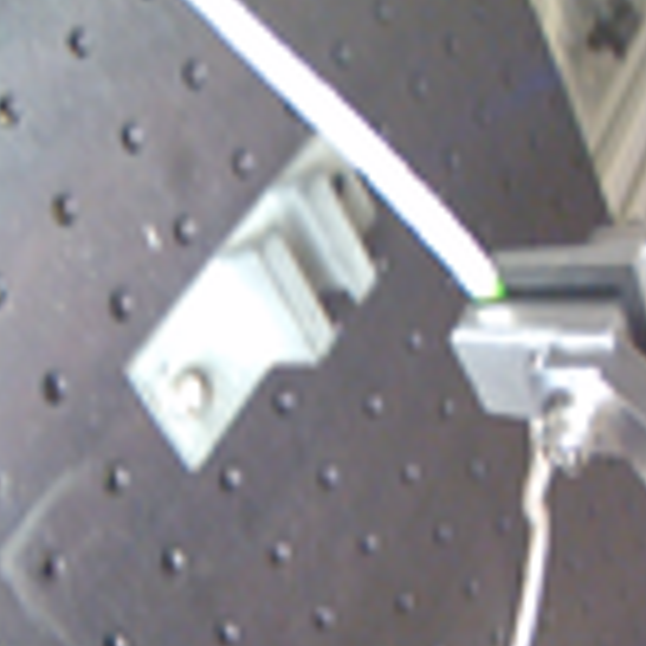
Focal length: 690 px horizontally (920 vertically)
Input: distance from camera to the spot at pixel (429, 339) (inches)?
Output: The depth is 9.6 in.
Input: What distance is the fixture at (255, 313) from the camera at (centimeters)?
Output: Estimated at 19.4 cm.
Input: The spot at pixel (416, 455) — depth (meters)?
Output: Depth: 0.238 m.
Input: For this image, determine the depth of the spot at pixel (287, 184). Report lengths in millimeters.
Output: 198 mm, roughly.
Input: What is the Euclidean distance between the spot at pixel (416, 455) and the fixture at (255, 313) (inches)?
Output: Approximately 3.1 in.
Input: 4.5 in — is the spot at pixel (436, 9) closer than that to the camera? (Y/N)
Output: N
